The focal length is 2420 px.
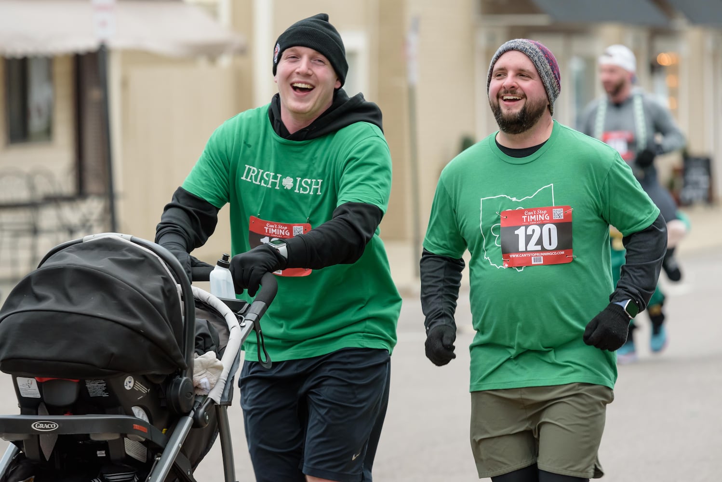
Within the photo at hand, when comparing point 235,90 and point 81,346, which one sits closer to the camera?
point 81,346

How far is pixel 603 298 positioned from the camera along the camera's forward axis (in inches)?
322

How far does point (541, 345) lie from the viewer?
26.5ft

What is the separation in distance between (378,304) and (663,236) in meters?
1.08

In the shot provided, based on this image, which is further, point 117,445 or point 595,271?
point 595,271

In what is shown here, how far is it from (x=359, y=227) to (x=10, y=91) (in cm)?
2496

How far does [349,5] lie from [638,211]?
29899 mm

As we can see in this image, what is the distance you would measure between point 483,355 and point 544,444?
0.44 m

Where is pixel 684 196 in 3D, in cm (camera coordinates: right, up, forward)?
(709, 98, 5309)

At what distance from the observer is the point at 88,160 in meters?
33.7

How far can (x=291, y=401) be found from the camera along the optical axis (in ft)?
28.4

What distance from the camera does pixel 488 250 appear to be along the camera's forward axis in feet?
27.1

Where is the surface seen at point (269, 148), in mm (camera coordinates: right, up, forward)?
(-323, 326, 8570)

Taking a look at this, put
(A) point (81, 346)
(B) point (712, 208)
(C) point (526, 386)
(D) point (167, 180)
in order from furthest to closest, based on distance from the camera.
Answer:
(B) point (712, 208)
(D) point (167, 180)
(C) point (526, 386)
(A) point (81, 346)

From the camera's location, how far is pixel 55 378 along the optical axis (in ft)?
21.9

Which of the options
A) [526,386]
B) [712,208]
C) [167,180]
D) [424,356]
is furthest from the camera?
[712,208]

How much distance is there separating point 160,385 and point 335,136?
165cm

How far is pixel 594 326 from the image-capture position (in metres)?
7.90

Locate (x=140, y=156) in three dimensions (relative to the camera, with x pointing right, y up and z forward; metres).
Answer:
(-2.86, 1.09, 31.33)

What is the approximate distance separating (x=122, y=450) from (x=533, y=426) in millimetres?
1789

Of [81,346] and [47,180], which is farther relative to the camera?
[47,180]

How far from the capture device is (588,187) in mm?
8102

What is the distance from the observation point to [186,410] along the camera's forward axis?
7.06 m
